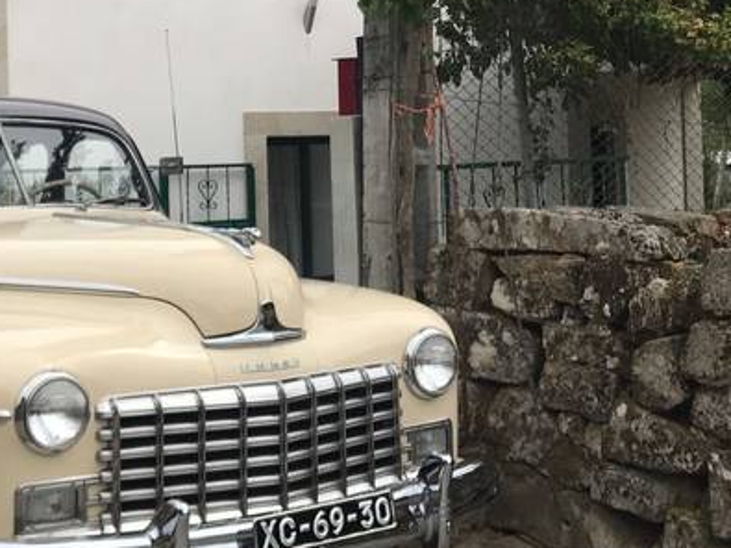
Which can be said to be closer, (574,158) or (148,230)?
(148,230)

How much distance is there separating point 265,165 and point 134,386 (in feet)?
22.2

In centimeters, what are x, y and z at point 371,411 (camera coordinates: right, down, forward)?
(1, 43, 418)

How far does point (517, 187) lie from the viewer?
32.0 ft

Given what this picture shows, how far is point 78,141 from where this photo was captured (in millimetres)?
5358

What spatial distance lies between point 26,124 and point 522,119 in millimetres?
4513

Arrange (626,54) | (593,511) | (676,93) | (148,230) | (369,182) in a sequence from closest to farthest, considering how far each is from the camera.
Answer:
(148,230) < (593,511) < (369,182) < (626,54) < (676,93)

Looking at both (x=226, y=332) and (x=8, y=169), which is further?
(x=8, y=169)

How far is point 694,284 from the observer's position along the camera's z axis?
4.83 metres

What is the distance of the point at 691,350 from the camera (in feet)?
15.7

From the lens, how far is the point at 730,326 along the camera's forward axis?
15.3 ft

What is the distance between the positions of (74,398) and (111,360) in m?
0.17

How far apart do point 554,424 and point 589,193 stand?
15.9 ft

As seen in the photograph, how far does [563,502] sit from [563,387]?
1.47ft

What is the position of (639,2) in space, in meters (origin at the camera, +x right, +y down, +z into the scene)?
(1.60, -1.59, 7.77)

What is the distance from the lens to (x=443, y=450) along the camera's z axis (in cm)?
450

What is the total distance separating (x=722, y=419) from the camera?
4682 mm

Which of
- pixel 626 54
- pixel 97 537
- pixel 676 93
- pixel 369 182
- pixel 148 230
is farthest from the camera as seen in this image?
pixel 676 93

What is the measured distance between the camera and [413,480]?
13.9ft

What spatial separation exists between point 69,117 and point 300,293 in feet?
5.55

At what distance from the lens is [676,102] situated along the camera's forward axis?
1005 centimetres

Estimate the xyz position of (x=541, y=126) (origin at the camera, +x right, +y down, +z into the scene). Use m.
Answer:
(1.29, -1.10, 9.83)

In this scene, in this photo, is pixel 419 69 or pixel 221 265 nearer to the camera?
pixel 221 265
